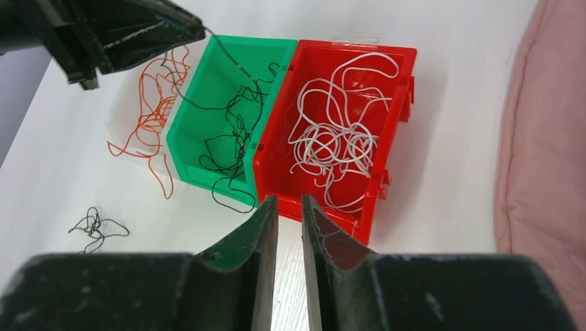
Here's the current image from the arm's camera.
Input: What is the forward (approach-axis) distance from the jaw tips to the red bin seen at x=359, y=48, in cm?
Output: 18.3 centimetres
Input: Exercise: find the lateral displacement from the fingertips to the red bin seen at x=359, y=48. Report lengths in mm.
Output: right 66 millimetres
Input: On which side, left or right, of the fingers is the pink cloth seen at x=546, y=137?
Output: right
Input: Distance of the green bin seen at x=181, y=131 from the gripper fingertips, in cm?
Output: 24.0 centimetres
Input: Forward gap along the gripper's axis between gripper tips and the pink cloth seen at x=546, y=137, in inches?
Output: 4.0 inches
